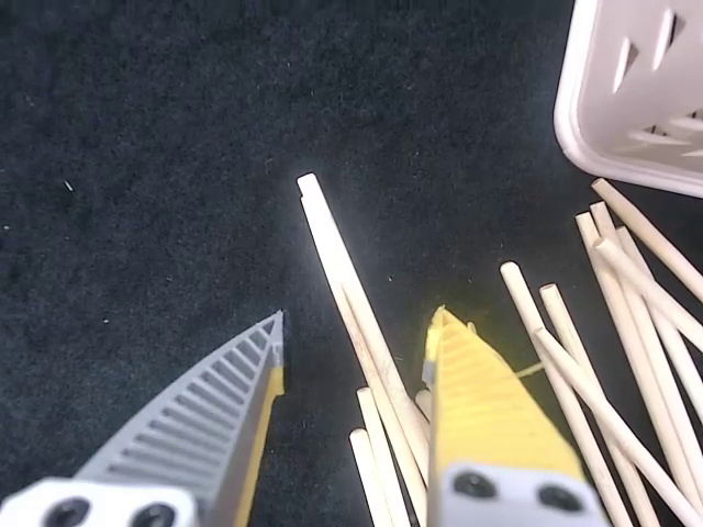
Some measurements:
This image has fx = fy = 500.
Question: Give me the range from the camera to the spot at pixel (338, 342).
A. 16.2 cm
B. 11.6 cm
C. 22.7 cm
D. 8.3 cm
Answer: A

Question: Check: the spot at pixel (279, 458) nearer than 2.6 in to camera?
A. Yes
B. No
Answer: B

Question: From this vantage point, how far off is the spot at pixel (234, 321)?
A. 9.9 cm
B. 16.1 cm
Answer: B

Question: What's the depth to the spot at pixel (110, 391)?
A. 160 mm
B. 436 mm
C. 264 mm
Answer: A

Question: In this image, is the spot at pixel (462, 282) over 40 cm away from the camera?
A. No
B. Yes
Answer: A

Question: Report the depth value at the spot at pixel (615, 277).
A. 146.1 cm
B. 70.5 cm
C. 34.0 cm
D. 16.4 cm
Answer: D

